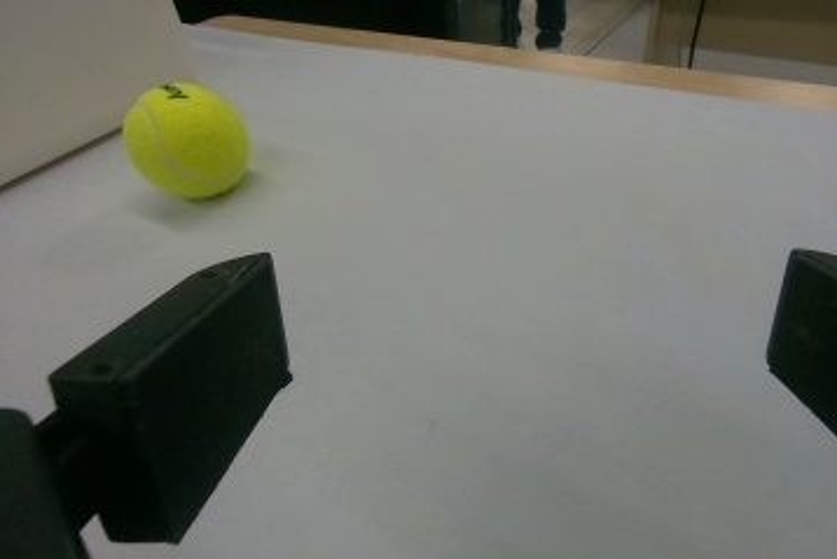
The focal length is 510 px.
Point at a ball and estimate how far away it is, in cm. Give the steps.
Location: (185, 141)
Endpoints: (147, 180), (227, 101)
Size in pixels = sqrt((227 - 147)^2 + (180 - 101)^2) = 112 px
Actual size: about 6.5 cm
Depth = focal length * actual size / size in pixels = 510 * 6.5 / 112 = 29.6 cm
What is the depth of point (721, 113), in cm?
37.0
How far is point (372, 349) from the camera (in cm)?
22.1
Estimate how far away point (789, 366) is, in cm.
8.8
